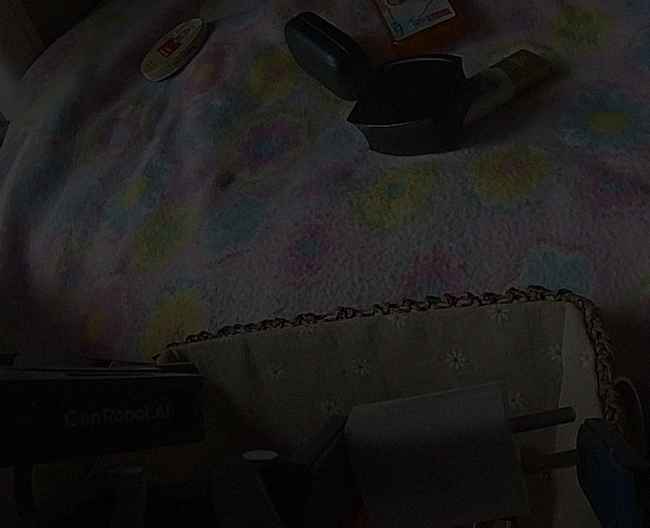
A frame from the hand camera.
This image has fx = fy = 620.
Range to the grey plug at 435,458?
12.5 centimetres.

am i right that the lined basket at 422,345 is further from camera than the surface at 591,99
No.

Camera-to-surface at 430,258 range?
31.1 centimetres.

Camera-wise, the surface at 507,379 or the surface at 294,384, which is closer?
The surface at 507,379.

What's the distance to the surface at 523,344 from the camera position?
25.8 centimetres.

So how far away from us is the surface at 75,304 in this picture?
40.4 centimetres.

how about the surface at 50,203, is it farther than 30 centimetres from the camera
Yes.

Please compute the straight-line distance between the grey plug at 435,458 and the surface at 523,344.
14.7 centimetres.

